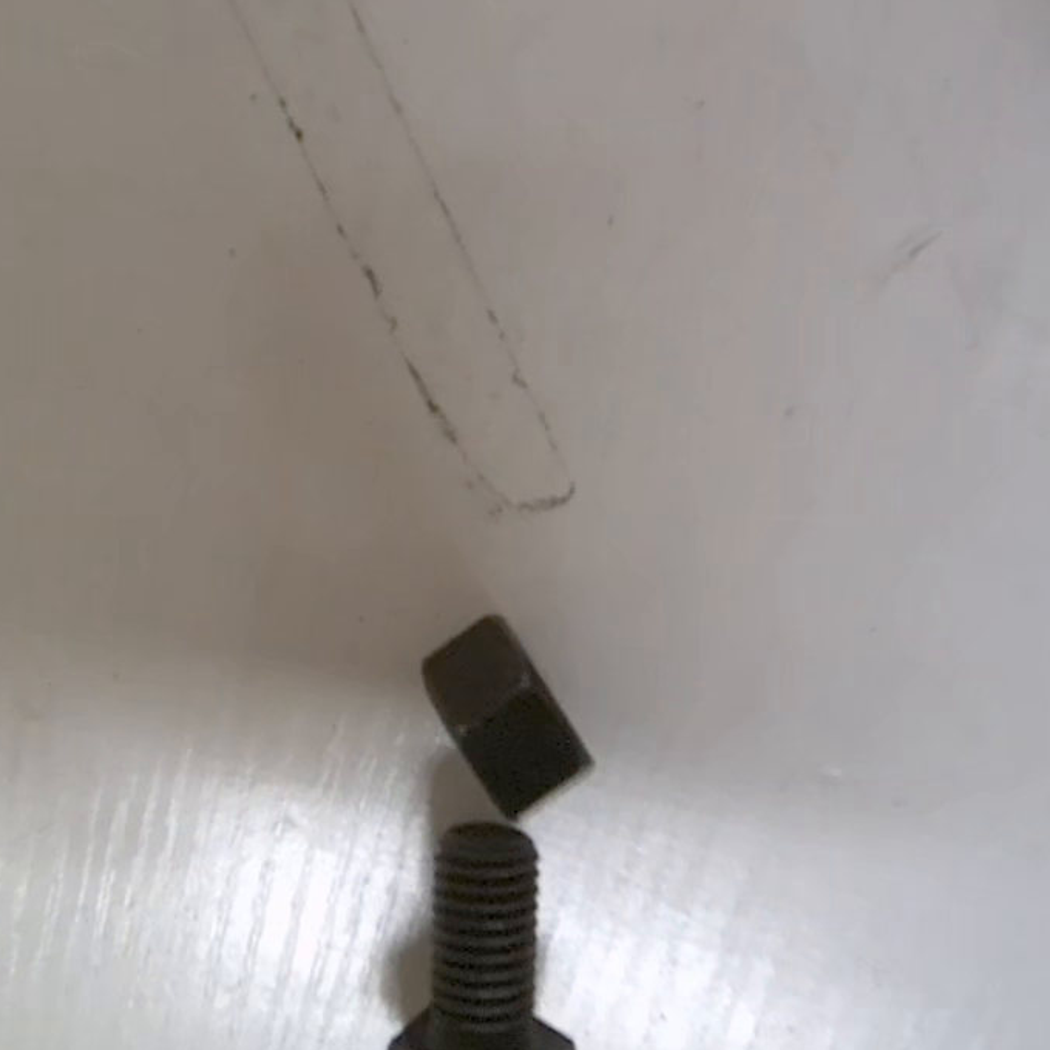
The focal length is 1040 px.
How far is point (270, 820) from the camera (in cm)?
13.7
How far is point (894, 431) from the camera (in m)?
0.129
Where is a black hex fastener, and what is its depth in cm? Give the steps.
Position in the image: (496, 706)
Opposite edges: (454, 639), (550, 794)
Apparent span = sqrt((550 - 454)**2 + (794 - 639)**2) = 182 px
Physical span ~ 2.0 cm
Distance = focal length * physical span / apparent span = 1040 * 2.0 / 182 = 11.4 cm
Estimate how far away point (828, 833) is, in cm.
14.1
